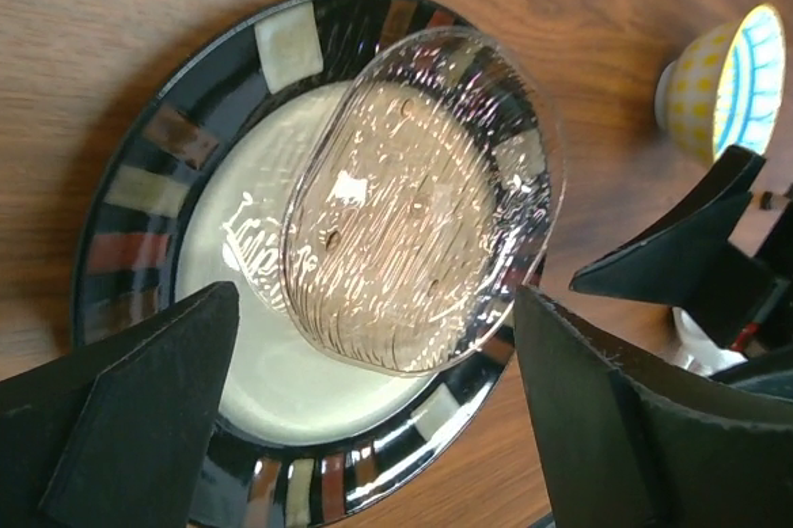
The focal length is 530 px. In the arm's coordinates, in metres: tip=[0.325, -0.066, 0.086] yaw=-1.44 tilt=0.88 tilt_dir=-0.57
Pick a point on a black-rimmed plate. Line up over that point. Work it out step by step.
Black-rimmed plate: pixel (308, 42)
Going straight down, the gripper lands at: (271, 241)
Error right in the picture ≈ 0.011 m
Error up in the picture ≈ 0.071 m
Picture right, in the arm's axes = (cos(yaw), sin(yaw)) = (cos(-1.44), sin(-1.44)) = (0.130, -0.991)
Picture up, in the arm's axes = (-sin(yaw), cos(yaw)) = (0.991, 0.130)
Move = error right × picture right + error up × picture up = 0.011 × (0.130, -0.991) + 0.071 × (0.991, 0.130) = (0.072, -0.002) m
Goal = tip + move = (0.325, -0.066) + (0.072, -0.002) = (0.397, -0.068) m
Distance to move = √(0.072² + (-0.002)²) = 0.072 m
Lined up to begin with (within 0.02 m)? 0.072 ≥ 0.02, so no
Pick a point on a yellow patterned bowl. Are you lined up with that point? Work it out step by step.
Yellow patterned bowl: pixel (718, 92)
Going straight down, the gripper lands at: (271, 241)
Error right in the picture ≈ 0.284 m
Error up in the picture ≈ 0.055 m
Picture right, in the arm's axes = (cos(yaw), sin(yaw)) = (cos(-1.44), sin(-1.44)) = (0.130, -0.991)
Picture up, in the arm's axes = (-sin(yaw), cos(yaw)) = (0.991, 0.130)
Move = error right × picture right + error up × picture up = 0.284 × (0.130, -0.991) + 0.055 × (0.991, 0.130) = (0.091, -0.274) m
Goal = tip + move = (0.325, -0.066) + (0.091, -0.274) = (0.416, -0.340) m
Distance to move = √(0.091² + (-0.274)²) = 0.289 m
Lined up (within 0.02 m)? 0.289 ≥ 0.02, so no
